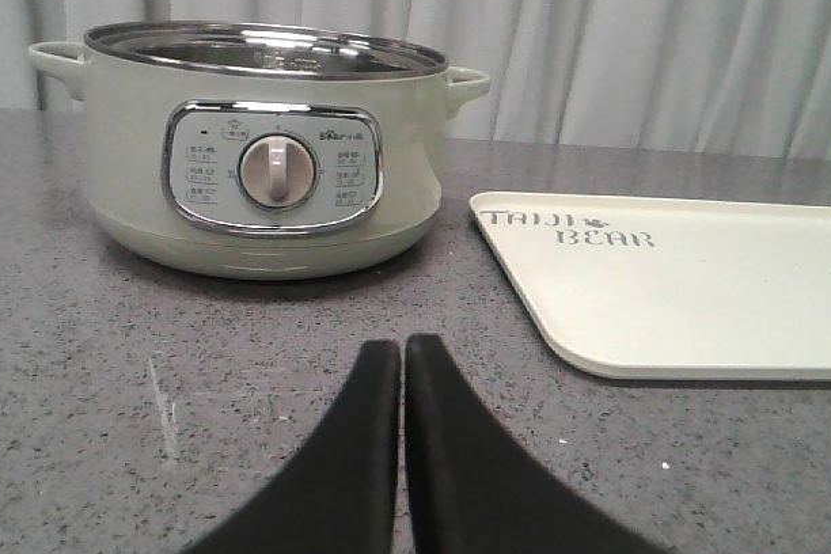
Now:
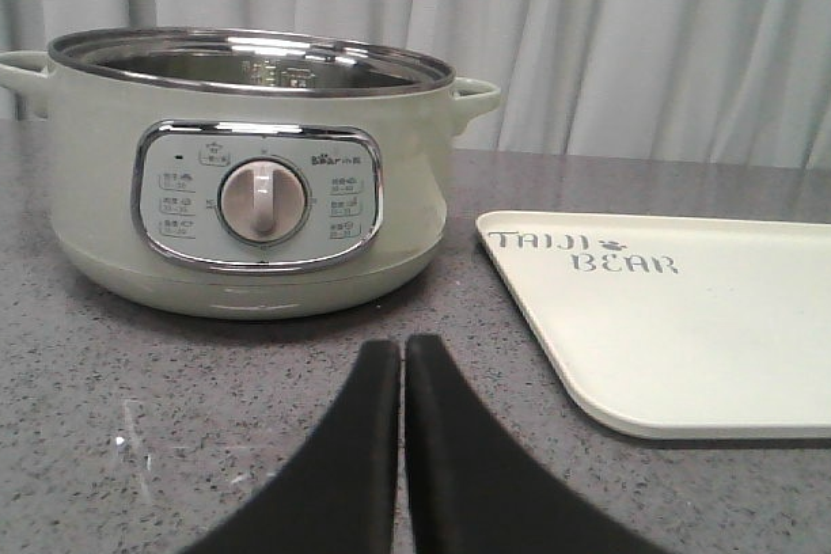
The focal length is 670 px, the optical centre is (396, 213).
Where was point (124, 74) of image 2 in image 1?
[154, 59]
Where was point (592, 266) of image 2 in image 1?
[575, 240]
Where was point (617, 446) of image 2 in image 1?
[586, 384]
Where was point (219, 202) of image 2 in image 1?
[238, 172]
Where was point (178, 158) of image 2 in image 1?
[203, 133]
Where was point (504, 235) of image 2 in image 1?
[495, 213]
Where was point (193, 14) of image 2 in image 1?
[205, 9]
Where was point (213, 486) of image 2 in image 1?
[237, 410]
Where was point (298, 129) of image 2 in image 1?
[307, 108]
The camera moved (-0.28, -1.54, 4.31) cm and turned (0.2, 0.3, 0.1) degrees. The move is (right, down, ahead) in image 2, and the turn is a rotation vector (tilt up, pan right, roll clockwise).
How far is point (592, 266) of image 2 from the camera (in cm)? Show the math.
In image 1: (575, 240)
Lens distortion: small
Corrected for the turn = (575, 240) rotated by (-0.2, -0.3, -0.1) degrees = (571, 242)
Shift in y = 242 - 266 = -24 px
Pixels from centre = 242 - 213 = 29 px
Depth = (focal length * move down - pixels from centre * move ahead) / shift = (670 * (-1.54) - 29 * 4.31) / (-24) = (-1031.8 - 124.99) / (-24) = -1156.79 / (-24) = 48.2 cm
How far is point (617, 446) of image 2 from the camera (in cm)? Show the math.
In image 1: (586, 384)
Lens distortion: small
Corrected for the turn = (586, 384) rotated by (-0.2, -0.3, -0.1) degrees = (583, 386)
Shift in y = 386 - 446 = -60 px
Pixels from centre = 386 - 213 = 173 px
Depth = (focal length * move down - pixels from centre * move ahead) / shift = (670 * (-1.54) - 173 * 4.31) / (-60) = (-1031.8 - 745.63) / (-60) = -1777.43 / (-60) = 29.6 cm
